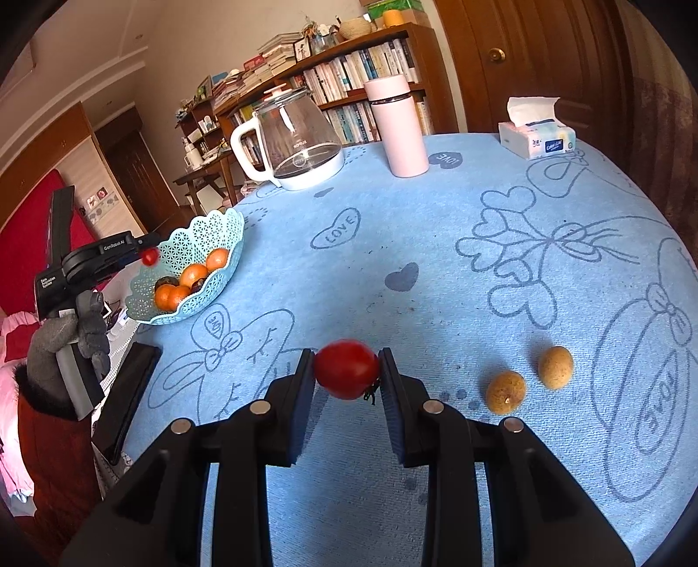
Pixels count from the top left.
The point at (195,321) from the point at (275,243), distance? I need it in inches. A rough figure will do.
6 in
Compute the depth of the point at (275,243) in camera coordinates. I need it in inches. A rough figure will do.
14 in
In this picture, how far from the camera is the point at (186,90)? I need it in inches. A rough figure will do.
76 in
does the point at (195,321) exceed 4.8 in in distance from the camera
Yes
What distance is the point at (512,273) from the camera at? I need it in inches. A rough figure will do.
8 in
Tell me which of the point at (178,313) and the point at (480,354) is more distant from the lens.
The point at (178,313)
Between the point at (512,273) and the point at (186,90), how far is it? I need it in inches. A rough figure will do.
131 in
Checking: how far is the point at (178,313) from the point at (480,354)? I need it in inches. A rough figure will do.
11 in
